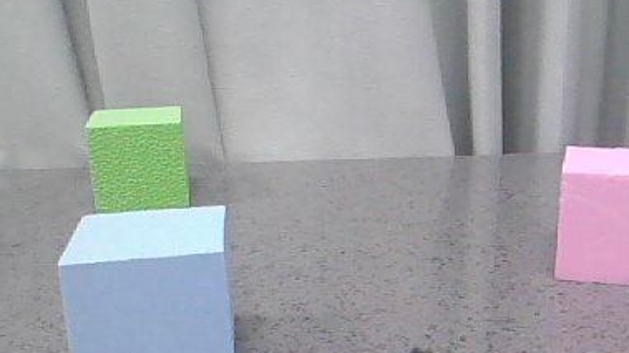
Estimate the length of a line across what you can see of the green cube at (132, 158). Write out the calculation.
Physical size ≈ 6.2 cm
Opposite edges: (90, 162), (186, 155)
Size in pixels = √((186 − 90)² + (162 − 155)²) = 96 px
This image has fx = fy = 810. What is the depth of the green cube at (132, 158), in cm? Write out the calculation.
Distance from the camera = focal length × physical size ÷ size in pixels = 810 × 6.2 ÷ 96 = 52.3 cm
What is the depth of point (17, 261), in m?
0.476
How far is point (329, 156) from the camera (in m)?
0.700
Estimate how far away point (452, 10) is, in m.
0.686
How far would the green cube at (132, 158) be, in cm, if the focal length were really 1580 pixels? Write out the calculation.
Distance from the camera = focal length × physical size ÷ size in pixels = 1580 × 6.2 ÷ 96 = 102.0 cm
